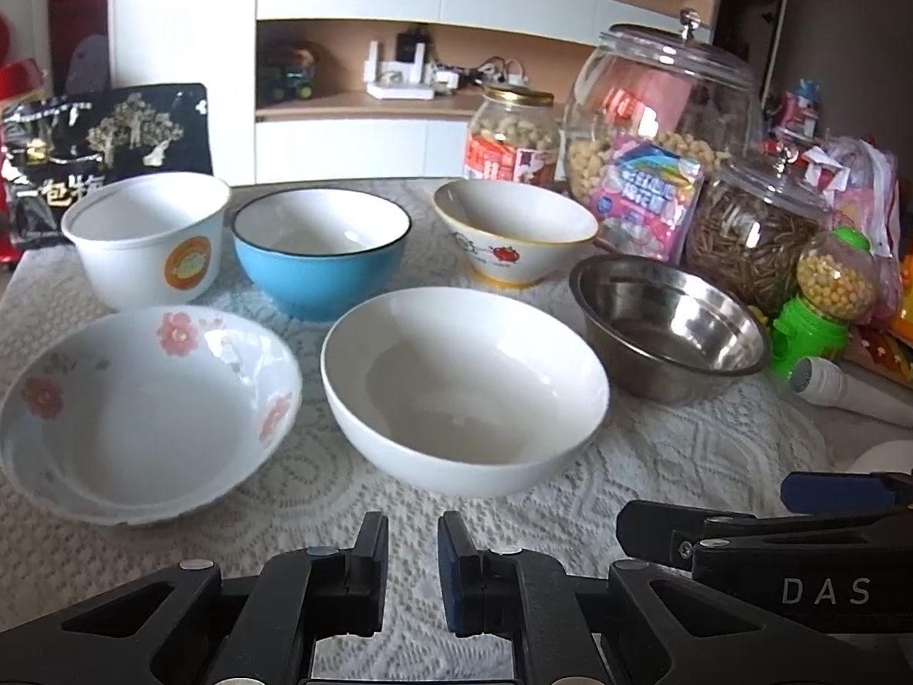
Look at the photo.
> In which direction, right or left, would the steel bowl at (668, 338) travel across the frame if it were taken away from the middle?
right
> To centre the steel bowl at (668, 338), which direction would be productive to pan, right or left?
right
